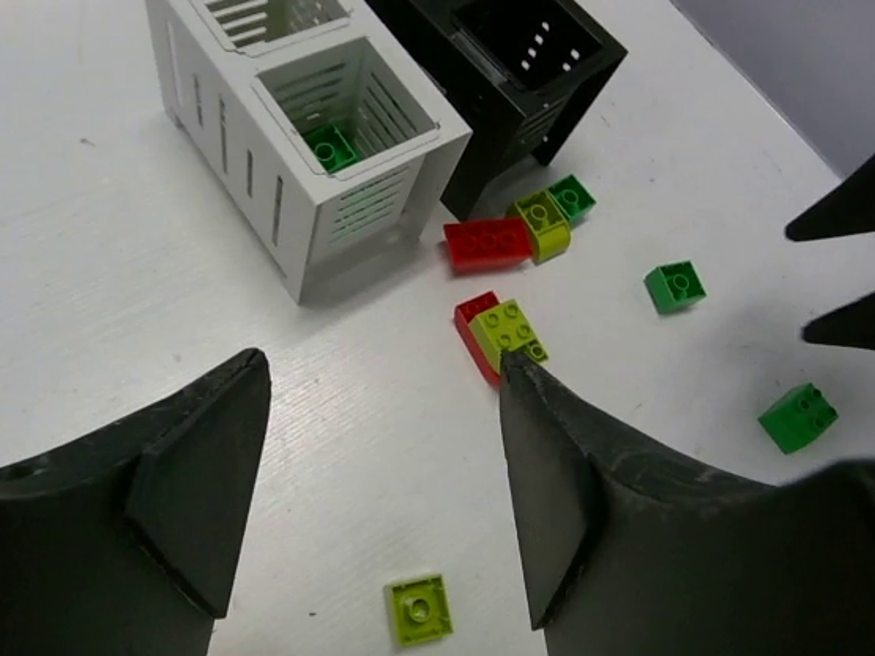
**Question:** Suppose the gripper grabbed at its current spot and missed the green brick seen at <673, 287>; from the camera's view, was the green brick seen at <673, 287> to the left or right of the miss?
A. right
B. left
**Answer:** A

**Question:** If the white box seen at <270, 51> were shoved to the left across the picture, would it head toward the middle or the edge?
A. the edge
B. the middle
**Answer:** A

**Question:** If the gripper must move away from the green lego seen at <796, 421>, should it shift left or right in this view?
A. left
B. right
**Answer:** A

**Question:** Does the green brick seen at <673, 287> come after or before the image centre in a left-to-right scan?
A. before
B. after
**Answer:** B

